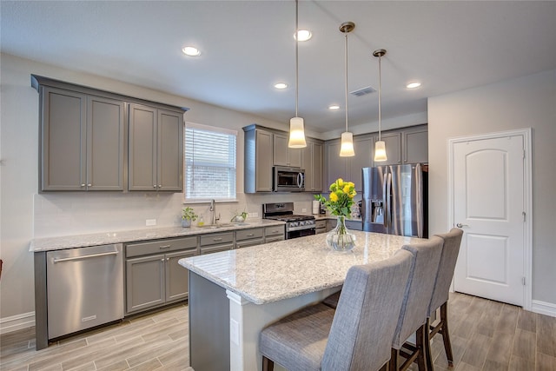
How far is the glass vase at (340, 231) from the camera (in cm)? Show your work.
Opposite edges: (340, 216), (340, 251)
Real size ≈ 29.3 cm
Size in pixels = 251 - 216 = 35 px
Focal length ≈ 270 px
Distance = focal length * real size / size in pixels = 270 * 29.3 / 35 = 226.0 cm
